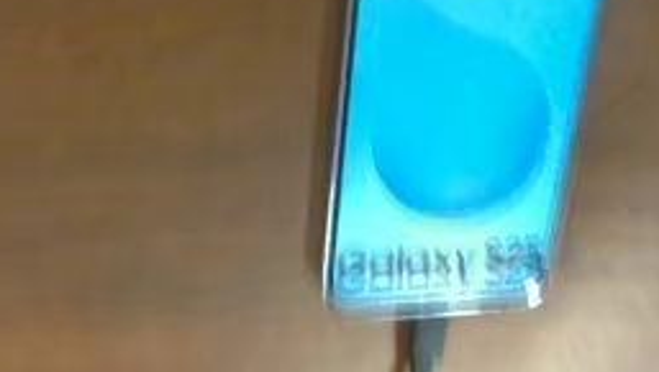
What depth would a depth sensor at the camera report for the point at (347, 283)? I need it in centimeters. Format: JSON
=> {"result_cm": 23.0}
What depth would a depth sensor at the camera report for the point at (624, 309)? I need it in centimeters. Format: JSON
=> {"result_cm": 27.3}
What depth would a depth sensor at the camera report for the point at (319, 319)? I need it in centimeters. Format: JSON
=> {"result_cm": 23.8}
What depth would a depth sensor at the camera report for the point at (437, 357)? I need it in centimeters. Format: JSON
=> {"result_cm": 25.6}
